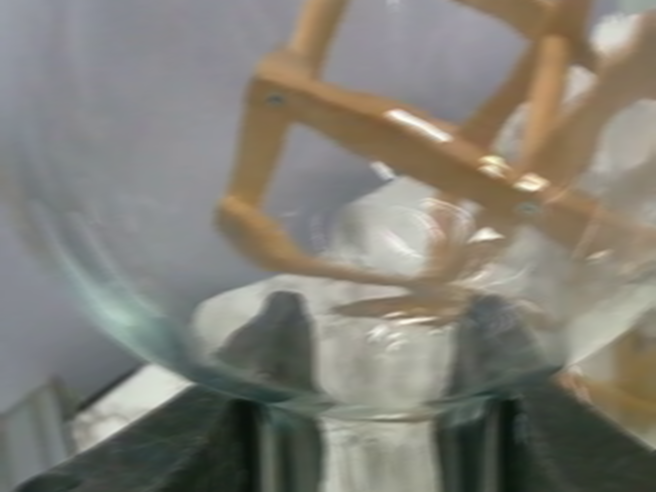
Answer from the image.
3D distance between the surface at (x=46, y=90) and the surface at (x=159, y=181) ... 1.6cm.
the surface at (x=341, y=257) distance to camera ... 8.7cm.
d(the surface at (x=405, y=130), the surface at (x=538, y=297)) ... 2.5cm.
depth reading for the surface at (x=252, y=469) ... 10.4cm.
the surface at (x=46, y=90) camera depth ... 9.1cm.
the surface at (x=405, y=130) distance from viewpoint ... 8.2cm.
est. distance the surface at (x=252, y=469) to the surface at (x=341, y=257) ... 3.4cm.
